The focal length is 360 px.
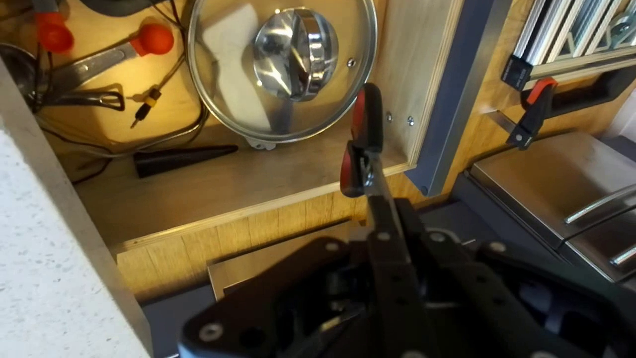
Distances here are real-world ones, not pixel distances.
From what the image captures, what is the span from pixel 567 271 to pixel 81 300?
0.24m

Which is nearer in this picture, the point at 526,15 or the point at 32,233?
the point at 32,233

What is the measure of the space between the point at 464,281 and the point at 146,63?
29.9 centimetres

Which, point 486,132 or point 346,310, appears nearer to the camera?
point 346,310

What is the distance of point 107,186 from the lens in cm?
34.4

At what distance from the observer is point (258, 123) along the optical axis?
360mm

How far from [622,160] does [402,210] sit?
8.358ft

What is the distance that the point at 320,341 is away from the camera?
0.376 ft

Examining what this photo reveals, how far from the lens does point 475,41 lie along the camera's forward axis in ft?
0.93

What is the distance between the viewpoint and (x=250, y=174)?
360 mm

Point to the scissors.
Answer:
(370, 132)

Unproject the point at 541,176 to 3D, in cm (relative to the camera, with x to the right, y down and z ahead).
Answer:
(114.6, -1.8, 189.6)

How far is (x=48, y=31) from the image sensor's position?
0.24 m

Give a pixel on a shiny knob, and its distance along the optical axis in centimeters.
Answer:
[295, 54], 29.1 centimeters

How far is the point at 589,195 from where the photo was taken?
5.923 feet

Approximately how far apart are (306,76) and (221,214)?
13.7 centimetres

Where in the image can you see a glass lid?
[327,107]

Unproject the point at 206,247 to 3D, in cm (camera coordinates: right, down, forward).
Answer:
(-46.0, 27.1, 147.3)

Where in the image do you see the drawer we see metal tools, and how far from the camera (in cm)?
[102,61], 28.2 cm

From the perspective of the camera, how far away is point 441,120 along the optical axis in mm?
341

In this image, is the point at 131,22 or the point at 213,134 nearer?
the point at 131,22
